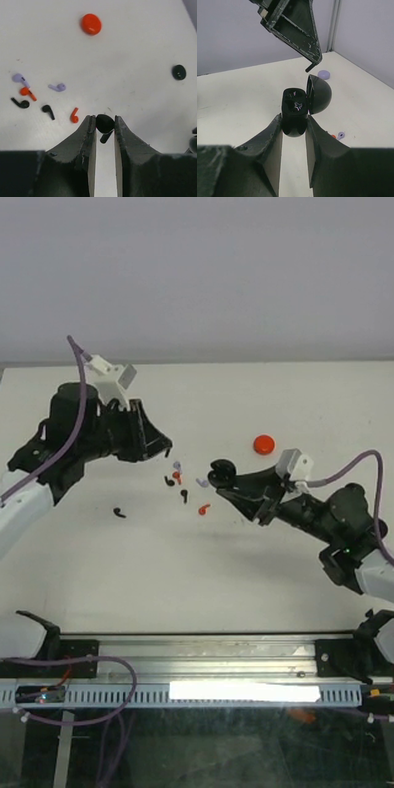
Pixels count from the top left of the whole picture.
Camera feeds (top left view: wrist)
Measured point to point, the white table at (143, 39) and the red round case at (91, 24) are 17.3 cm apart.
The real width of the red round case at (91, 24) is roughly 4.8 cm.
